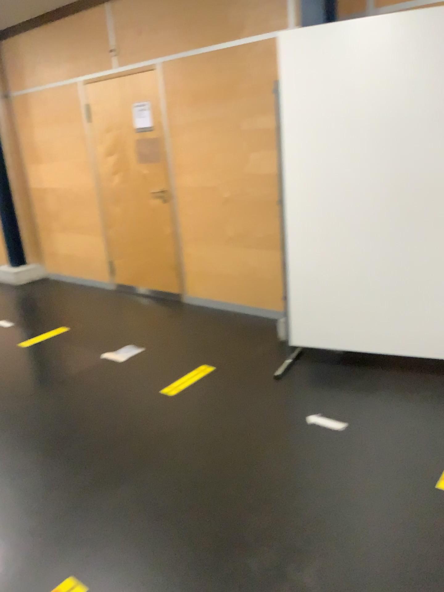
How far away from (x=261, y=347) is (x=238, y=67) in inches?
78.9

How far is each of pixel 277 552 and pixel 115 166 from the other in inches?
144

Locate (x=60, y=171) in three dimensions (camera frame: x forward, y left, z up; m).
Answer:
(4.99, 1.62, 1.20)

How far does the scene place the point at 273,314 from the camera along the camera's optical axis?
3.99 m

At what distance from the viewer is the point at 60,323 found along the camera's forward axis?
427 centimetres

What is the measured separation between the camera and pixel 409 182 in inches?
103

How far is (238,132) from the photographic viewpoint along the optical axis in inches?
148

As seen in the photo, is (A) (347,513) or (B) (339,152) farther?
(B) (339,152)

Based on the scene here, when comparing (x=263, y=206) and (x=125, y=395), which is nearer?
(x=125, y=395)

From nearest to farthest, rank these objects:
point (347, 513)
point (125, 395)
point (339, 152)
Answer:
point (347, 513) → point (339, 152) → point (125, 395)

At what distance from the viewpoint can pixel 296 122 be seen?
2.69 metres

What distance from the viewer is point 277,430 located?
2.51m

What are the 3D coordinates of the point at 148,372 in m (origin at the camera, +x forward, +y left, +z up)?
(3.24, 0.48, -0.54)

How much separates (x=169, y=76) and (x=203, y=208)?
3.62 feet

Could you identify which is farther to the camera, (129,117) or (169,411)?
(129,117)

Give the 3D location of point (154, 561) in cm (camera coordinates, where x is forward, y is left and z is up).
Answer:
(177, 24, -98)

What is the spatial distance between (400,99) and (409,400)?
1574mm

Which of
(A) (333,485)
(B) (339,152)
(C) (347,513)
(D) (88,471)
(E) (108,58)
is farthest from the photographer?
(E) (108,58)

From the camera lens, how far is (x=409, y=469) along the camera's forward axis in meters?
2.13

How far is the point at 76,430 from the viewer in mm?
2662

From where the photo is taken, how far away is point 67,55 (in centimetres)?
458

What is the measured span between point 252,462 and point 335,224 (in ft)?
4.51

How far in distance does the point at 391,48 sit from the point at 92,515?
255 cm
